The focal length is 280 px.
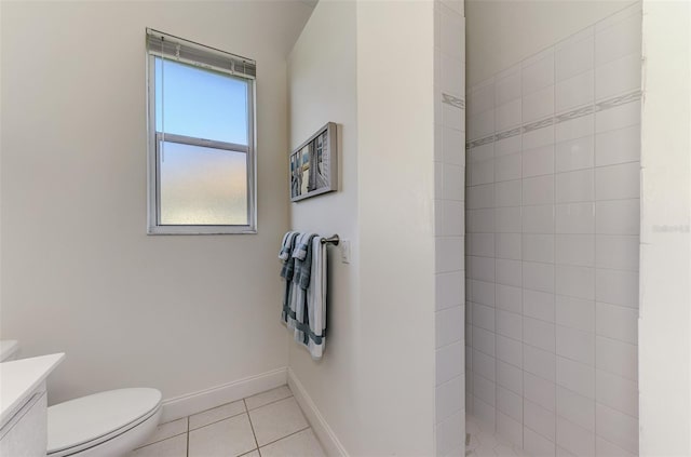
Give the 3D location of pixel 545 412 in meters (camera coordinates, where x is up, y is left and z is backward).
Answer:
(-0.86, -0.94, -1.30)

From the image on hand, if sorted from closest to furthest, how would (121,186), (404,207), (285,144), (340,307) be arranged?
1. (404,207)
2. (340,307)
3. (121,186)
4. (285,144)

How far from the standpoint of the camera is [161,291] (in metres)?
1.72

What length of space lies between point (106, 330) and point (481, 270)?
216 cm

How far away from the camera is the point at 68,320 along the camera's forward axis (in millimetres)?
1502

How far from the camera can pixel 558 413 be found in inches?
49.4

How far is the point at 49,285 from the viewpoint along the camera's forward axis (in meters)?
1.46

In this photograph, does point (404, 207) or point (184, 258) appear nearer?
point (404, 207)

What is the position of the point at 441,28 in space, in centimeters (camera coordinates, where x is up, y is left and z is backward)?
(69, -33, -96)

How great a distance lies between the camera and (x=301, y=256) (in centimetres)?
146

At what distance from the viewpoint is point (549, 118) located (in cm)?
127

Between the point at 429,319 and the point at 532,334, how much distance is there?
2.45 ft

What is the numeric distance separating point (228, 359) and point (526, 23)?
8.45ft

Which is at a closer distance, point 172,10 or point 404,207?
point 404,207

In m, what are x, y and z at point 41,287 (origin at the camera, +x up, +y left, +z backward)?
(-0.31, 1.58, -1.45)

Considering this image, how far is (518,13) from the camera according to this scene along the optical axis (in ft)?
4.50

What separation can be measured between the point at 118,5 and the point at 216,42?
52 cm

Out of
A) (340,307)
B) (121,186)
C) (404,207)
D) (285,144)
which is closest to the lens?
(404,207)

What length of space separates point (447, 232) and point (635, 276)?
0.74 m

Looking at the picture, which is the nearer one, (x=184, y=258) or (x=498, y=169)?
(x=498, y=169)

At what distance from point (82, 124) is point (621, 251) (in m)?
2.62

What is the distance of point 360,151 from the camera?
1.21 m

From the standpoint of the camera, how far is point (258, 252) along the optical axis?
1.99m
